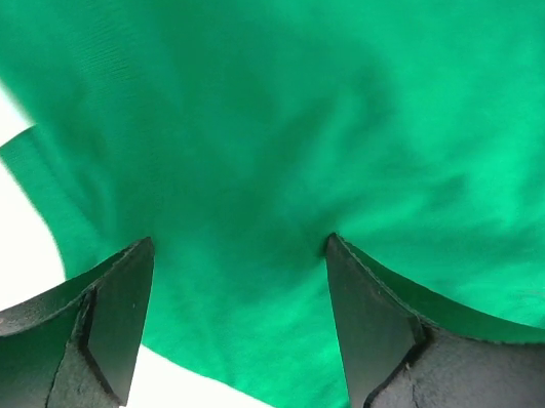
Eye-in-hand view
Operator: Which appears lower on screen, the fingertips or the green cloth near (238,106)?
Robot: the fingertips
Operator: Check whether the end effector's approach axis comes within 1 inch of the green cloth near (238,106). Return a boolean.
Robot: false
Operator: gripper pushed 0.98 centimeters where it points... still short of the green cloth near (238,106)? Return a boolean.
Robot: true
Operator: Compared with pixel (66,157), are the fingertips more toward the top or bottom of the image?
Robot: bottom
